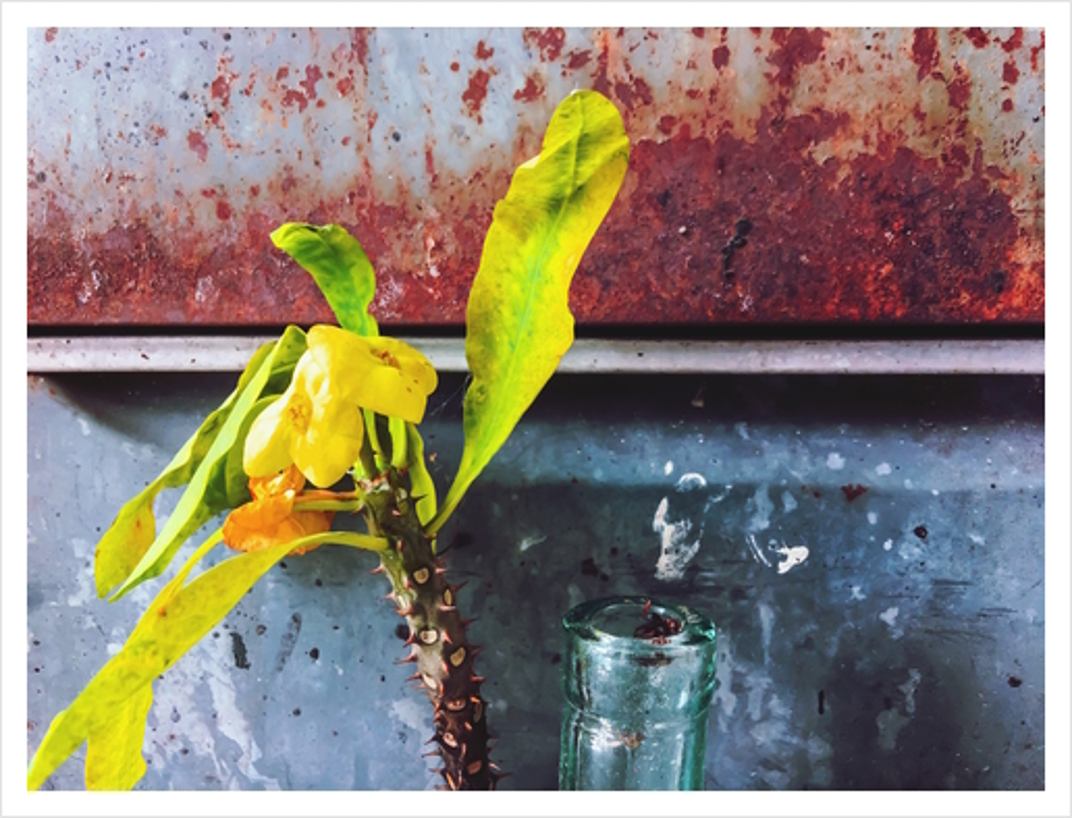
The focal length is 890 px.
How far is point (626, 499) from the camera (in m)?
0.220
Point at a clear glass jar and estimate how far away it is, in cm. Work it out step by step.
Location: (636, 694)
Edge pixels: (628, 787), (645, 596)
Size in the image = √((645 - 628)² + (787 - 596)²) = 192 px
Actual size ≈ 4.0 cm
Depth = focal length · actual size / size in the image = 890 · 4.0 / 192 = 18.5 cm
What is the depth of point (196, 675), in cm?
22.8
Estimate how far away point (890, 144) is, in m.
0.209
